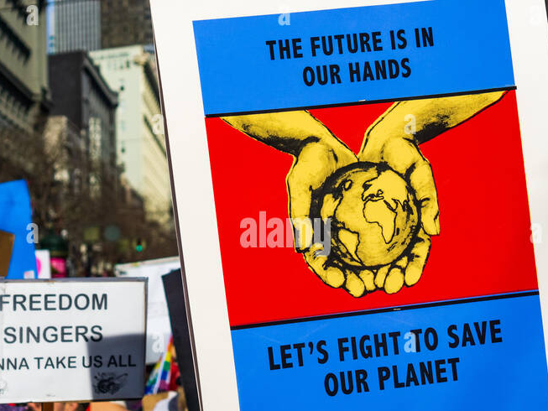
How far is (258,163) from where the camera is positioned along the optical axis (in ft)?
8.24

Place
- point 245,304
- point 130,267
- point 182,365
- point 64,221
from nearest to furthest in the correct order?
point 245,304 → point 182,365 → point 130,267 → point 64,221

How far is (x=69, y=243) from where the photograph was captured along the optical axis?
53.5 meters

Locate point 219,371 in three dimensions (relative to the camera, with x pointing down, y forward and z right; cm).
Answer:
(36, 240, -12)

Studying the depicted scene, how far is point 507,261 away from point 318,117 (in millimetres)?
563

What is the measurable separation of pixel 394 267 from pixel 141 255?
5360cm

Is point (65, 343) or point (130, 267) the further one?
point (130, 267)

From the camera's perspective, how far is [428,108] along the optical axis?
2660 millimetres

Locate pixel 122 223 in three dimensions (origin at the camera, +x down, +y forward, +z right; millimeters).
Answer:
(1088, 66653, -9029)

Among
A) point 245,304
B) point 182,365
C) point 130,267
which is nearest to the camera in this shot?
point 245,304

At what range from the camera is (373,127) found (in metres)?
2.63

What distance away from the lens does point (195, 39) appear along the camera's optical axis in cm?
250

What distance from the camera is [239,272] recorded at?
2.45m

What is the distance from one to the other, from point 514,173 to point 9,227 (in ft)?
18.0

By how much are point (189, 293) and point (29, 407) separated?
11.3ft

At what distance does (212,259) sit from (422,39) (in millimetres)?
762

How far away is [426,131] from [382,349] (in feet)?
1.73

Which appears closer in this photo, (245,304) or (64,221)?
(245,304)

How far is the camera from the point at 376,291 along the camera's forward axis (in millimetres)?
2567

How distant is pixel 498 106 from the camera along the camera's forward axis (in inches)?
106

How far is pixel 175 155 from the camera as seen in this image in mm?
2435

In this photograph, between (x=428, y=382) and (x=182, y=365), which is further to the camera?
(x=182, y=365)

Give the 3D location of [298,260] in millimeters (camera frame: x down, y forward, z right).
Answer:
(125, 2518, 55)
